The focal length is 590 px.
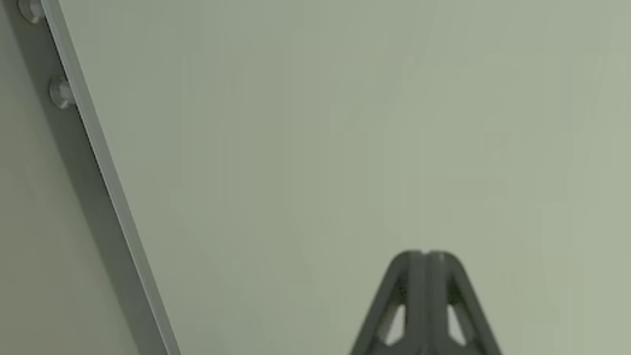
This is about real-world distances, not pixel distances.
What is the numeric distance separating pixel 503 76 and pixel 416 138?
0.109 m

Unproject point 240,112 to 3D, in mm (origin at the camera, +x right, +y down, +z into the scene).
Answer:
(-75, -66, 637)

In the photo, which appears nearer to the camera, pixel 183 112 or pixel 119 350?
pixel 183 112

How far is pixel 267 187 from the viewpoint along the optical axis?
678mm

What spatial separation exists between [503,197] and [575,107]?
12.3 centimetres

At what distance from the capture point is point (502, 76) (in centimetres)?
55.7

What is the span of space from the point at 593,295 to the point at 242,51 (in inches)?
18.83

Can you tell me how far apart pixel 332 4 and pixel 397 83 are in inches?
3.74

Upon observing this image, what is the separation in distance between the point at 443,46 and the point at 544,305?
34.3 centimetres

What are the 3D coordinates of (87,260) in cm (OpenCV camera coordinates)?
(-27.3, 10.2, 75.3)

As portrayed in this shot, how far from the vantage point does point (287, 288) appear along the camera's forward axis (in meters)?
0.748

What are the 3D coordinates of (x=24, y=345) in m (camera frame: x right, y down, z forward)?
(-0.300, 0.177, 0.643)

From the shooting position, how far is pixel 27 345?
2.121ft

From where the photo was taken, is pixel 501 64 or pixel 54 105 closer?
pixel 501 64

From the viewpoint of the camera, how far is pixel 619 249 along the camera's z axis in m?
0.618

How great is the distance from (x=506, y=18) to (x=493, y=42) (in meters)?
0.024

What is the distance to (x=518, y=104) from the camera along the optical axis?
0.567 m

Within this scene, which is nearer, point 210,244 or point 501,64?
point 501,64

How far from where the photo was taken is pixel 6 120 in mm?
652

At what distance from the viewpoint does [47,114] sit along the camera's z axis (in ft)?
2.342

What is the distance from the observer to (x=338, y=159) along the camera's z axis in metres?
0.641

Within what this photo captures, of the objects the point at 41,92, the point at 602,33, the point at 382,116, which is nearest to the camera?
the point at 602,33

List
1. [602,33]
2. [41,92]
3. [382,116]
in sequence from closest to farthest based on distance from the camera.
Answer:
[602,33] → [382,116] → [41,92]
